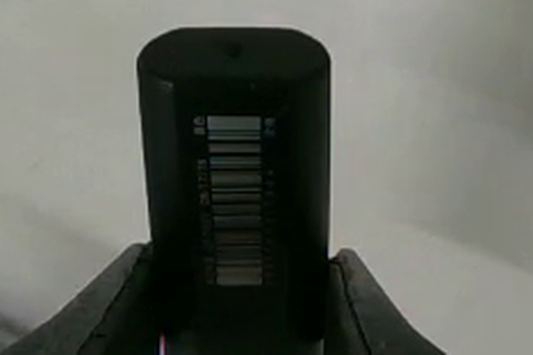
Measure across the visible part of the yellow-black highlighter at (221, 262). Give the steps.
True span ≈ 2.6 cm
Edges: (153, 262), (326, 262)
Span in pixels = 326 - 153 = 173 px
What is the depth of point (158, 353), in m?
0.10
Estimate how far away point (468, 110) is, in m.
0.20
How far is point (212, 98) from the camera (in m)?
0.12
